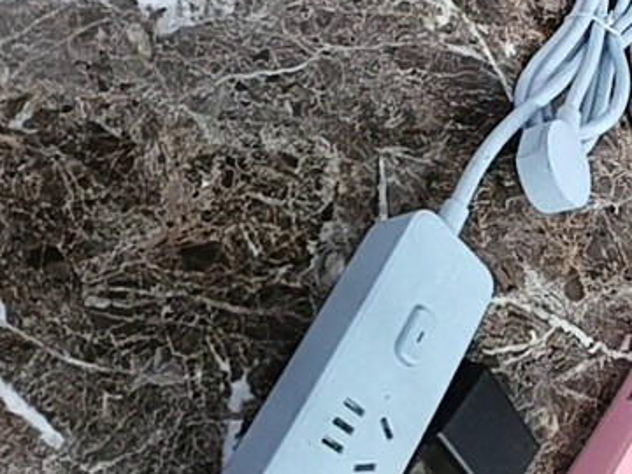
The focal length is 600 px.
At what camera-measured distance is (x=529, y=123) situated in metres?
0.239

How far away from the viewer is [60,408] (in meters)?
0.154

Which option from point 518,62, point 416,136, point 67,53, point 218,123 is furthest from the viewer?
point 518,62

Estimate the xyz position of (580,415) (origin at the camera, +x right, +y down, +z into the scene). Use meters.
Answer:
(0.131, 0.087, 0.269)

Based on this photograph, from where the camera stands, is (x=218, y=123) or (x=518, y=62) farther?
(x=518, y=62)

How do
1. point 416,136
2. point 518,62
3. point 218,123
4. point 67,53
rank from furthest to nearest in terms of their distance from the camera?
1. point 518,62
2. point 416,136
3. point 218,123
4. point 67,53

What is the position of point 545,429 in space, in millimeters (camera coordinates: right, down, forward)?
(106, 88, 254)

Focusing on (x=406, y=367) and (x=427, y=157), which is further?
(x=427, y=157)

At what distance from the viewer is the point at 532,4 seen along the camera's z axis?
0.914 ft

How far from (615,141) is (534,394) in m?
0.152

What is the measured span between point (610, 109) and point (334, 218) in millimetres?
139

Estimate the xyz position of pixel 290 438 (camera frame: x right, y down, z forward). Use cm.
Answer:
(-0.7, 5.5, 15.9)

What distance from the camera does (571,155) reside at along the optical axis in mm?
225

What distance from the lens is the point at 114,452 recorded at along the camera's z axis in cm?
16.0

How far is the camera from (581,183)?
227mm

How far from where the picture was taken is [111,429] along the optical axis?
16.1 cm

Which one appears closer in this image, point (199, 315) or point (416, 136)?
point (199, 315)

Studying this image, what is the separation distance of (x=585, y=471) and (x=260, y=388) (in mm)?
169

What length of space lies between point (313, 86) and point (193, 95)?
0.145 ft

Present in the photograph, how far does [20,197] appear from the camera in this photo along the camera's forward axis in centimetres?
15.4

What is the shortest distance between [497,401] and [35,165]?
0.170 meters

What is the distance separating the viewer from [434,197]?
230 millimetres

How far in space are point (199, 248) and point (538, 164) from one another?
128 mm
